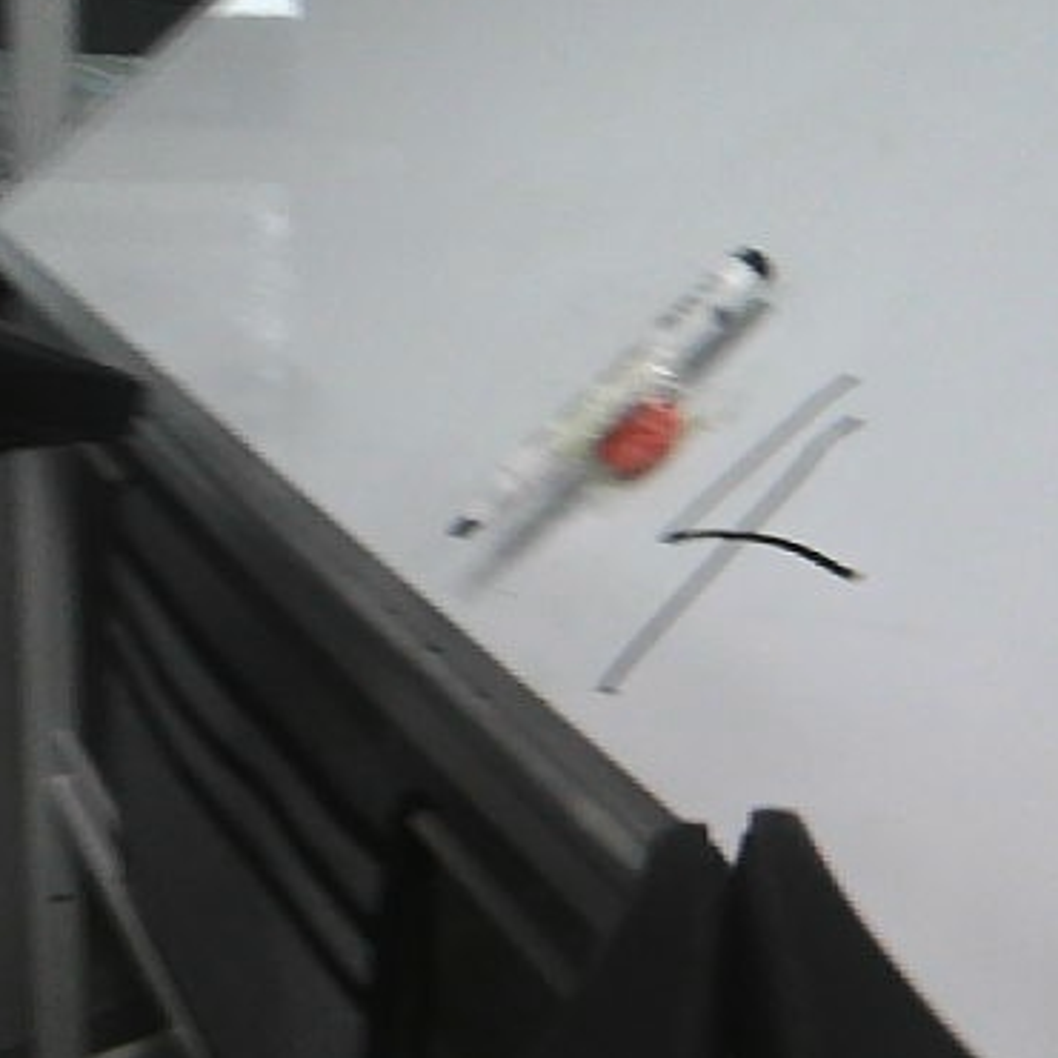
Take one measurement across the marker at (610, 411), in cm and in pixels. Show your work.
Actual size ≈ 12.0 cm
Edges: (497, 520), (768, 261)
Apparent size = sqrt((768 - 497)^2 + (520 - 261)^2) = 375 px
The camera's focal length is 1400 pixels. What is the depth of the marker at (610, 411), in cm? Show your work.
Distance = focal length * actual size / apparent size = 1400 * 12.0 / 375 = 44.8 cm
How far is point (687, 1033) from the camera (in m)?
0.080
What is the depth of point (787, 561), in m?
0.390
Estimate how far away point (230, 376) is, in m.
0.614
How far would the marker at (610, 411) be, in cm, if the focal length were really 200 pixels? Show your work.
Distance = focal length * actual size / apparent size = 200 * 12.0 / 375 = 6.4 cm
